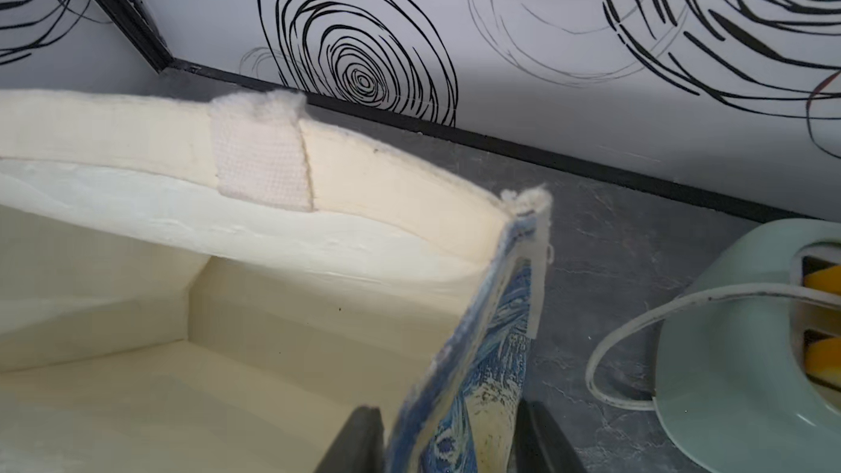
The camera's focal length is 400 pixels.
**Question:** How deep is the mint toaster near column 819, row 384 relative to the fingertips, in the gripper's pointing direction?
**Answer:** 7.9 cm from the fingertips.

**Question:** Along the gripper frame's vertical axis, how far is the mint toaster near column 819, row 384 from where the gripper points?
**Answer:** Shift 8.1 cm down.

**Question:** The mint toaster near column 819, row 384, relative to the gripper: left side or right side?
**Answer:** right

